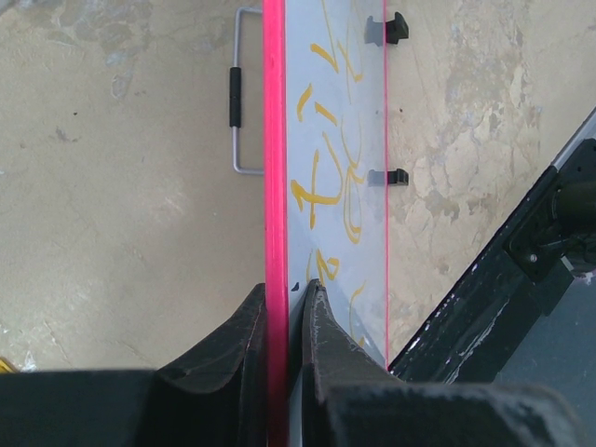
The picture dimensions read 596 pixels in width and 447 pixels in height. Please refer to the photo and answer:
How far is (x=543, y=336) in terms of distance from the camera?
475mm

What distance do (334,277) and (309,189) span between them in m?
0.053

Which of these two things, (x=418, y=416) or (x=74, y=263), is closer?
(x=418, y=416)

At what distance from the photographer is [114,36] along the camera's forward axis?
338 mm

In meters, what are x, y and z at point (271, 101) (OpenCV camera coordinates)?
(-0.008, -0.035, 0.115)

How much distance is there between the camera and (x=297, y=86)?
128 mm

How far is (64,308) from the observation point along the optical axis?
12.80 inches

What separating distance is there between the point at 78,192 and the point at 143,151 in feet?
0.201

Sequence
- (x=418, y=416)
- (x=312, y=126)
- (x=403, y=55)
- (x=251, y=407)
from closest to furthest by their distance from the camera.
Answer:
(x=418, y=416) < (x=251, y=407) < (x=312, y=126) < (x=403, y=55)

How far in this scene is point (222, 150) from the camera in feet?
1.194

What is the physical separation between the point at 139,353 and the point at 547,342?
46.3cm

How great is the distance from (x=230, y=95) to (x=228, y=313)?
197 millimetres

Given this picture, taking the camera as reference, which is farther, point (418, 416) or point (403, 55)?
point (403, 55)

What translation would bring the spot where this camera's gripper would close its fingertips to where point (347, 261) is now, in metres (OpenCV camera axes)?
(0.029, -0.006, 0.058)

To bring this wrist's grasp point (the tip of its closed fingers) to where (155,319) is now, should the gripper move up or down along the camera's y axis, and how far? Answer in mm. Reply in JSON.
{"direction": "down", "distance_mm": 57}

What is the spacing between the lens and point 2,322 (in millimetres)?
312

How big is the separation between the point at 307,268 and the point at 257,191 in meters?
0.245

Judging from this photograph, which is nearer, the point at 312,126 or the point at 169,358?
the point at 312,126

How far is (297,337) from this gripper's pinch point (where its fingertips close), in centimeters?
3.0

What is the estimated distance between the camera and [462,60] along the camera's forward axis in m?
0.448

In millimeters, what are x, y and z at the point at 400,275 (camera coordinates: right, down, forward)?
(110, 55, 422)

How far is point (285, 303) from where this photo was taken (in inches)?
4.50

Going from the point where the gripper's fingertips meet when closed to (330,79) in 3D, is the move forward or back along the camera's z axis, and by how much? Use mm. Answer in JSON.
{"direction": "forward", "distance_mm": 24}

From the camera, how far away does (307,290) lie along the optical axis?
0.134 meters

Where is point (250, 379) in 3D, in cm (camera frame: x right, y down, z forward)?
(-1.0, 3.3, 8.6)

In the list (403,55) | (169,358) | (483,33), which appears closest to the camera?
(169,358)

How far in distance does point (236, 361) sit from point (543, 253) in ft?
1.601
